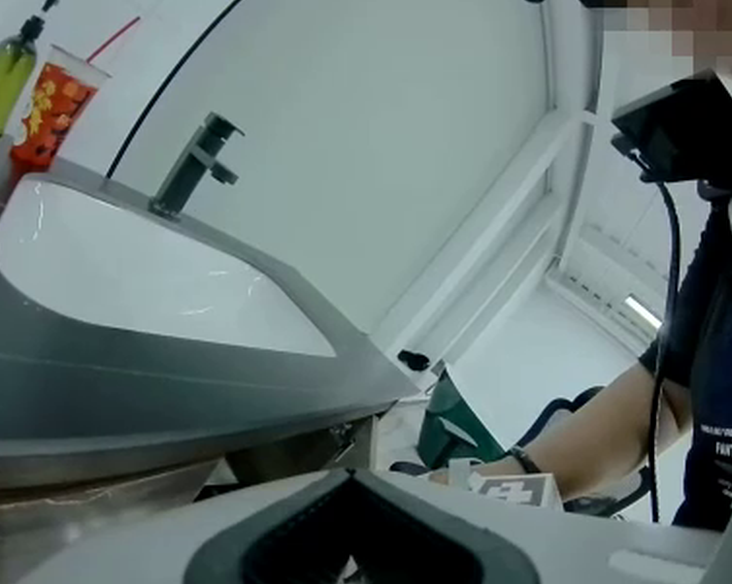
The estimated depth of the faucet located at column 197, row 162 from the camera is 0.40 m.
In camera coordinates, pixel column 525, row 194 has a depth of 1.78 m.
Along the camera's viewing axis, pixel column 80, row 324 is 0.14 m out.
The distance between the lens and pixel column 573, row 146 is 1.92 m.
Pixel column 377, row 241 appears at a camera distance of 1.34 m.
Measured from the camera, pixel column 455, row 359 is 3.26 m away.
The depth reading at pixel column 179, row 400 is 0.15 m.
